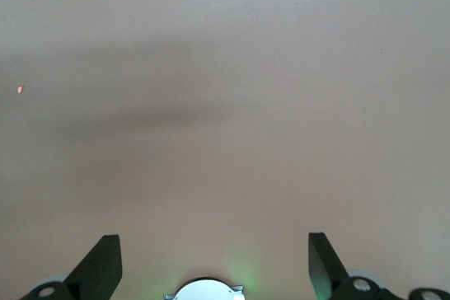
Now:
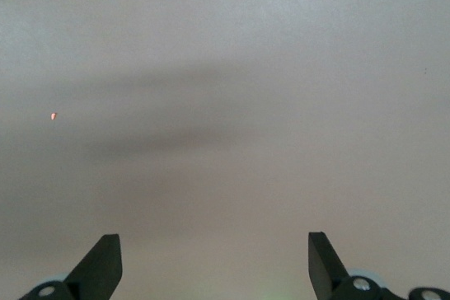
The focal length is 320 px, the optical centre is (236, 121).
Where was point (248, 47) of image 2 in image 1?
[219, 24]
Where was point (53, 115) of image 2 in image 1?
[20, 89]
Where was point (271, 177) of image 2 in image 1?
[240, 149]
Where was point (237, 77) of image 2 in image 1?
[208, 53]
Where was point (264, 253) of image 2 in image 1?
[233, 219]
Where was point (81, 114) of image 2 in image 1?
[50, 88]
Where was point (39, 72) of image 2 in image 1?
[3, 44]
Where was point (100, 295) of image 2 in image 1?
on the gripper
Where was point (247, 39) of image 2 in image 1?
[218, 16]
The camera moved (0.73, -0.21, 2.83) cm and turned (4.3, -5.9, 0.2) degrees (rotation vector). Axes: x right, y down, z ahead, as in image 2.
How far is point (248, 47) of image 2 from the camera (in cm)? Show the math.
In image 1: (219, 24)
Lens distortion: small
With the camera's turn undone = (219, 24) rotated by (-4.3, 5.9, -0.2) degrees = (252, 50)
Disparity in x = 252 - 248 = 4 px, too small to triangulate
Estimated depth ~ 53.4 cm
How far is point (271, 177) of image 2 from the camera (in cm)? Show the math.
In image 1: (240, 149)
Lens distortion: small
With the camera's turn undone = (240, 149) rotated by (-4.3, 5.9, -0.2) degrees = (273, 174)
Disparity in y = 174 - 177 = -3 px, too small to triangulate
Estimated depth ~ 60.1 cm
